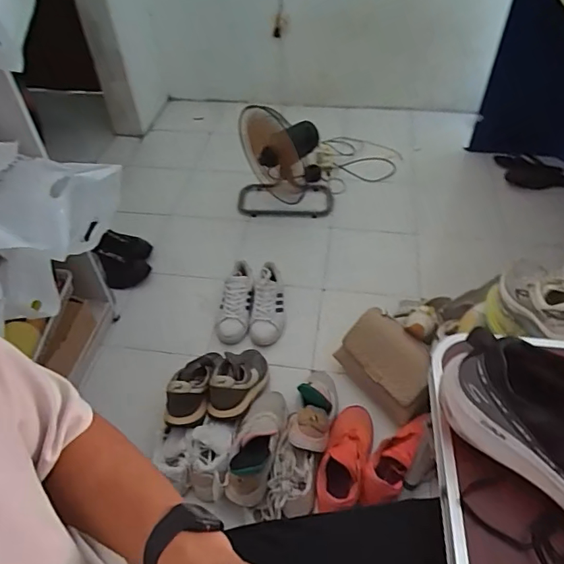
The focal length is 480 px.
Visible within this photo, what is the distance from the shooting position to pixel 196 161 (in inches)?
73.66

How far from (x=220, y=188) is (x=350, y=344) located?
2.802 feet

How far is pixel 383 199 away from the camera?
1746 millimetres

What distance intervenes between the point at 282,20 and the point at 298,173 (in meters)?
0.680

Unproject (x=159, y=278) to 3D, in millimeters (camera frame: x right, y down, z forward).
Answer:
(-383, -11, 1481)

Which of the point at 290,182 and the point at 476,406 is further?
the point at 290,182

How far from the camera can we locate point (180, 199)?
1.719 metres

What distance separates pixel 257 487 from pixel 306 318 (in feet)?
1.551

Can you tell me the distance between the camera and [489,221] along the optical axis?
5.518ft

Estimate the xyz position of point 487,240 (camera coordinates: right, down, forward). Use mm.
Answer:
(725, -145, 1676)

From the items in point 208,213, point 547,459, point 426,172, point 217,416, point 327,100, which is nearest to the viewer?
point 547,459

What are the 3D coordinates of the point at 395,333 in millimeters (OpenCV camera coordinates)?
(273, 122, 1142)

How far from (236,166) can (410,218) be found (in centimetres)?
68.3

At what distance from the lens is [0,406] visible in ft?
1.136

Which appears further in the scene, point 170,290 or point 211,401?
point 170,290

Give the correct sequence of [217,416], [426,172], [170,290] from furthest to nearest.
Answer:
[426,172] > [170,290] > [217,416]

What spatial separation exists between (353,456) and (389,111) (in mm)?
1739

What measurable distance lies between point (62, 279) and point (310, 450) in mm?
730

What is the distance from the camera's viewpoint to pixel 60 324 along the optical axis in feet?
3.791

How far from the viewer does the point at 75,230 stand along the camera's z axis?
1032 mm

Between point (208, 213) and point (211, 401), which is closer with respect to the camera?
point (211, 401)

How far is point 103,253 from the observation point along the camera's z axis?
1431 millimetres

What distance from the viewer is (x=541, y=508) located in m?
0.452
